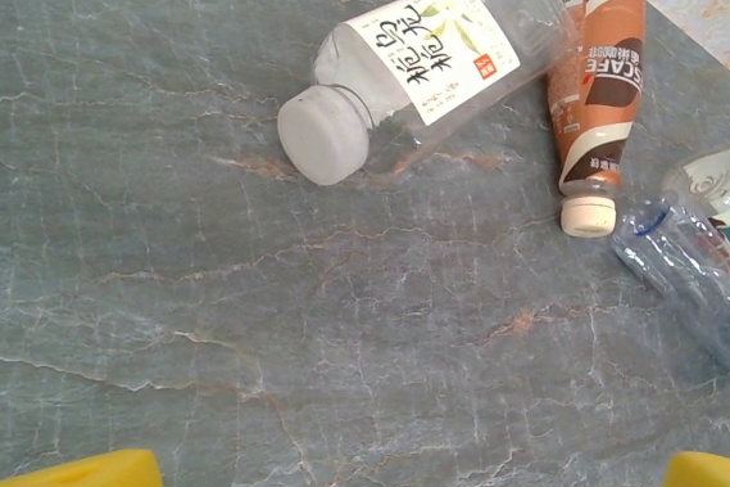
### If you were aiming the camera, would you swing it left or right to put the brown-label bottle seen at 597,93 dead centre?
Right.

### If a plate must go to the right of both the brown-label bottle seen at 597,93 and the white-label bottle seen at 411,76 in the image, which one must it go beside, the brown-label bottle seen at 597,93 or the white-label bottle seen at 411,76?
The brown-label bottle.

